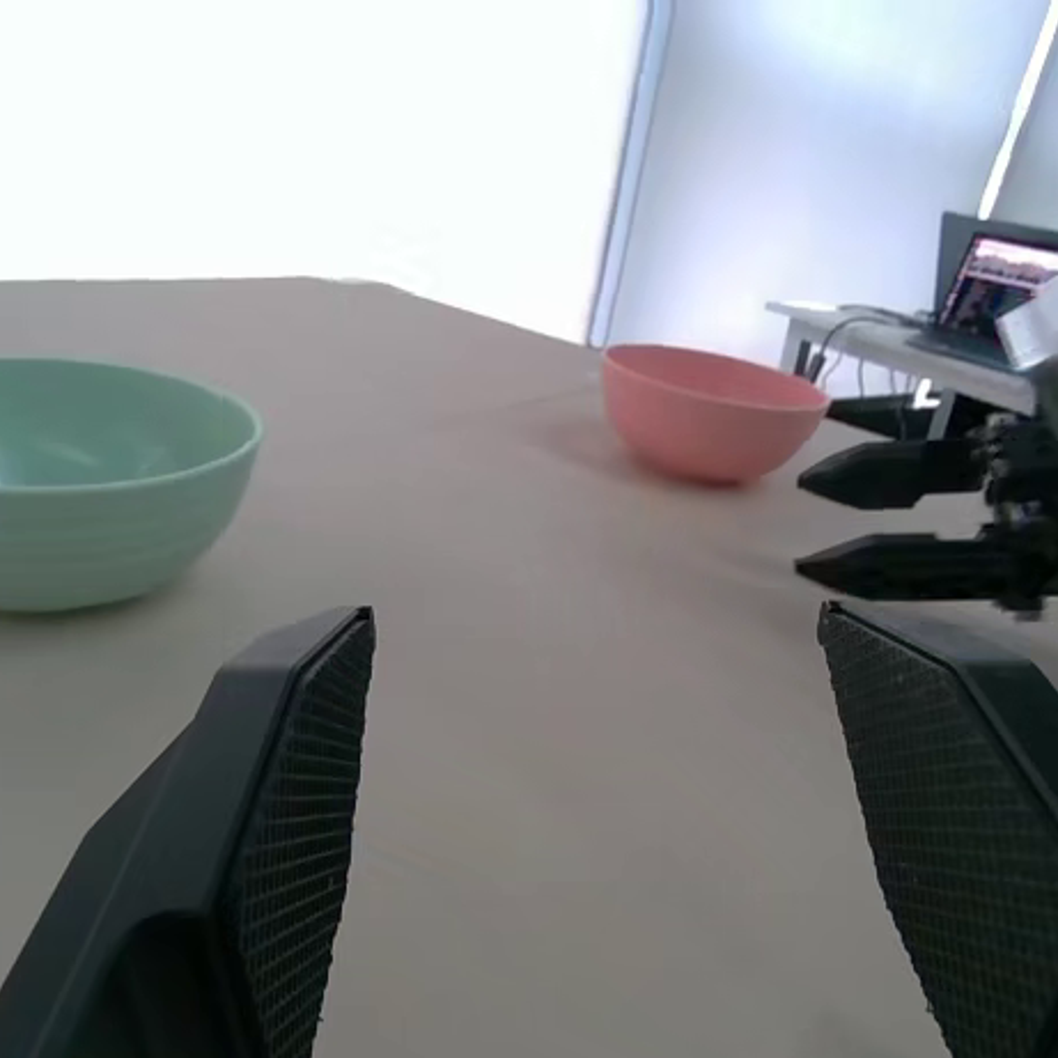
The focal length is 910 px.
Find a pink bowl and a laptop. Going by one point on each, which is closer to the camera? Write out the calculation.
Pink bowl: pixel (712, 411), depth ~ 46.9 cm
Laptop: pixel (1013, 269), depth ~ 131.1 cm
Comparison: 46.9 < 131.1
Closer to the camera: pink bowl
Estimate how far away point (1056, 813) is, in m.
0.063
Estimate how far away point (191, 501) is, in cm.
26.7
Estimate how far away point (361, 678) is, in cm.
9.8
